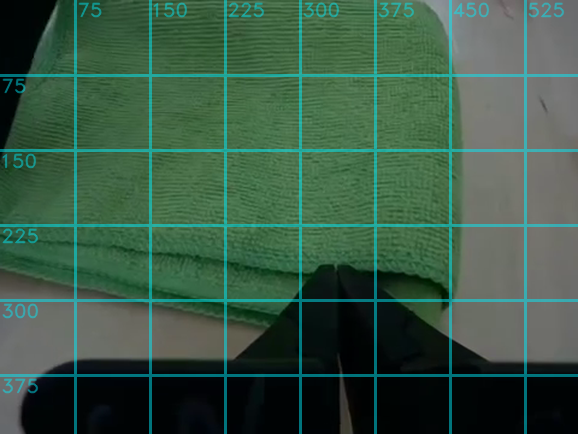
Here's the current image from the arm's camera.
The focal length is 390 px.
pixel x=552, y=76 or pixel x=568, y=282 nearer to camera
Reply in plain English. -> Pixel x=568, y=282, I think.
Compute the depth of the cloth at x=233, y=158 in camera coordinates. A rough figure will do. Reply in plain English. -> Somewhere near 6 in.
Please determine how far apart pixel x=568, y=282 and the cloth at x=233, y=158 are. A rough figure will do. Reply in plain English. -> My estimate is 5 in.
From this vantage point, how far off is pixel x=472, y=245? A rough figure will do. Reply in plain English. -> The camera is 5 in from pixel x=472, y=245.
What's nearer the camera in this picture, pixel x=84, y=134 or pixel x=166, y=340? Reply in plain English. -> That's pixel x=166, y=340.
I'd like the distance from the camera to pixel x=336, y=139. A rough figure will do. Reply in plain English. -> It's 6 in away.
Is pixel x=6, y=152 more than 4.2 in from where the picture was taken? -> yes
